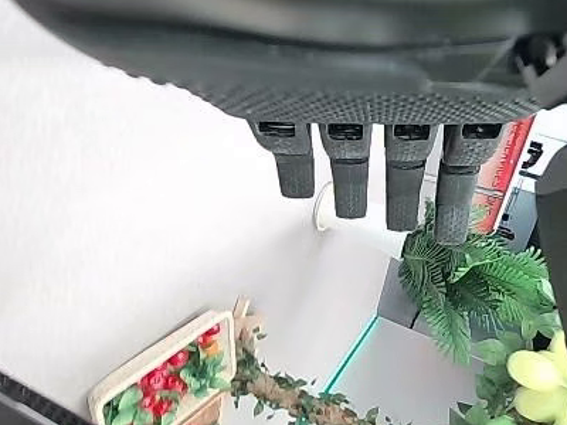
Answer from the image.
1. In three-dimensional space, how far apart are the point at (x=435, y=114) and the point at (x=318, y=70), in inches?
1.0
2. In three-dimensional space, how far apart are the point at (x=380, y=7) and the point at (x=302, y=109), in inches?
1.4
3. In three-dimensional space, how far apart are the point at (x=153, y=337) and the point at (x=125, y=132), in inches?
22.7
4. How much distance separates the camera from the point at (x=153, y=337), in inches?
49.7
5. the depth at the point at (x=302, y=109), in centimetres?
8.4
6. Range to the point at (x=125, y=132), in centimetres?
100.4
